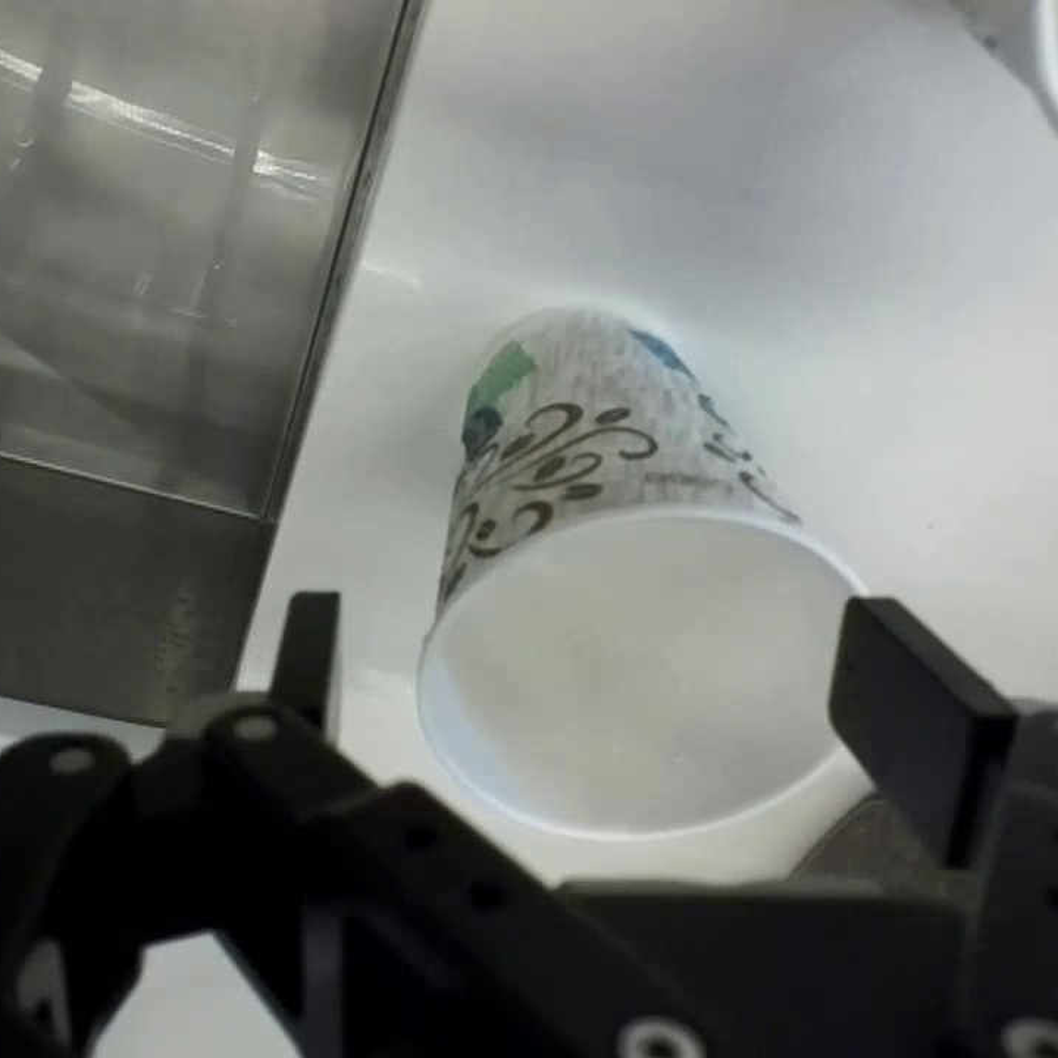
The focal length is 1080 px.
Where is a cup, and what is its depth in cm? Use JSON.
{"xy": [629, 747], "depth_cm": 22.6}
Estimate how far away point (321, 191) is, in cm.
44.9
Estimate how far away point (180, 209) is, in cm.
45.3
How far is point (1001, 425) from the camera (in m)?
0.30
